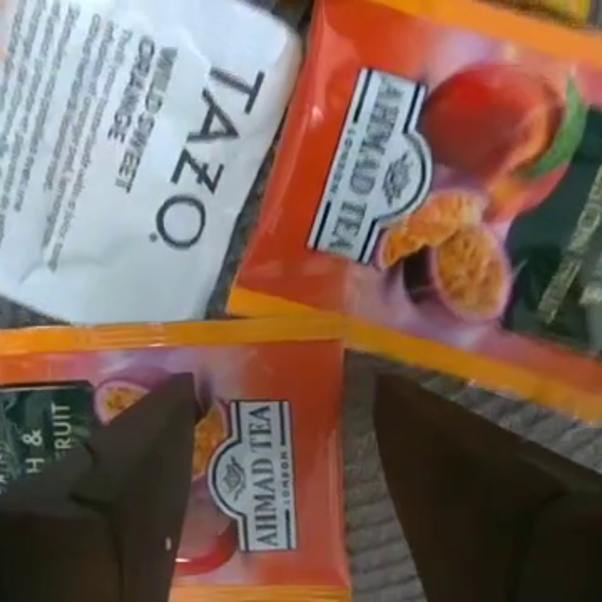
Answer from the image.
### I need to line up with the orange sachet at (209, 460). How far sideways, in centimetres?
1.7 centimetres left

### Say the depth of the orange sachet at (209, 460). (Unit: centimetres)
11.2 centimetres

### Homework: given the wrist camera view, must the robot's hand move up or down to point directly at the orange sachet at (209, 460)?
down

